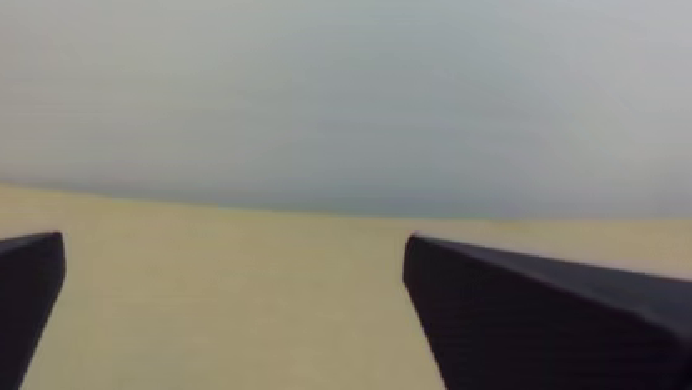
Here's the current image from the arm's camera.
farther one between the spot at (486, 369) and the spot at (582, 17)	the spot at (582, 17)
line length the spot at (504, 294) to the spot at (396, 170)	0.562 m
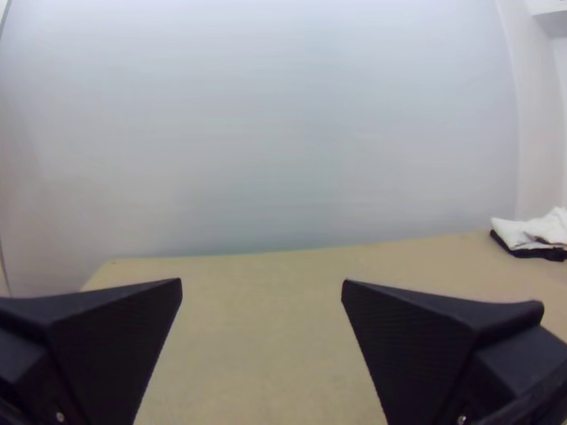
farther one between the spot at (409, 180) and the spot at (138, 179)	the spot at (409, 180)
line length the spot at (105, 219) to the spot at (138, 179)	0.122 m
